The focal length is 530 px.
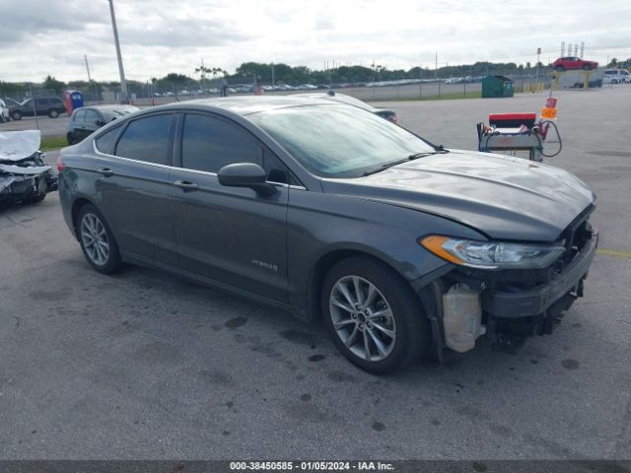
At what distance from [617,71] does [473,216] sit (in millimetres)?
78482

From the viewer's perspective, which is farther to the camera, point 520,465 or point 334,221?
point 334,221

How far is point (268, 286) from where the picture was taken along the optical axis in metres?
3.75

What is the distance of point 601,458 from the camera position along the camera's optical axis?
2521mm

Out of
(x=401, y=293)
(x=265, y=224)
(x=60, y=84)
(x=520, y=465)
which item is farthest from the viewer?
(x=60, y=84)

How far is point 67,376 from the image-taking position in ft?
11.5

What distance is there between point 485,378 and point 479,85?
66.9 m

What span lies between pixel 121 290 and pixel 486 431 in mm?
3547

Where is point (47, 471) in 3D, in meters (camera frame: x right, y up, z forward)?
(-1.33, -1.16, 2.62)

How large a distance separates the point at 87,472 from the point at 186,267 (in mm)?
1982

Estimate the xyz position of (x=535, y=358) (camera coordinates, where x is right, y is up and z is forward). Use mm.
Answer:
(1420, -784, 3414)

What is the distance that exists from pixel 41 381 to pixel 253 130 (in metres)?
2.19

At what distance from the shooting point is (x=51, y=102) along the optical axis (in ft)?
125

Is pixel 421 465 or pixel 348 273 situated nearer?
pixel 421 465

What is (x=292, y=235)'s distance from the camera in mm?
3469

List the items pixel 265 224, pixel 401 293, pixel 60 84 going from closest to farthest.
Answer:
pixel 401 293
pixel 265 224
pixel 60 84

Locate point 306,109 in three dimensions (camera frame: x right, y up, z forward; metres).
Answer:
(-0.08, 1.02, 4.28)

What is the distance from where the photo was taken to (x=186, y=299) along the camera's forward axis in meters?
4.70

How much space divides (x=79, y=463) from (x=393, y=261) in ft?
6.36

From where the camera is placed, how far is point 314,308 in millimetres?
3561

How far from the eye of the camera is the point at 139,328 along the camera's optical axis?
4168 mm

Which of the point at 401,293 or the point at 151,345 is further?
the point at 151,345

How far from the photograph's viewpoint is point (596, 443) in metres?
2.62
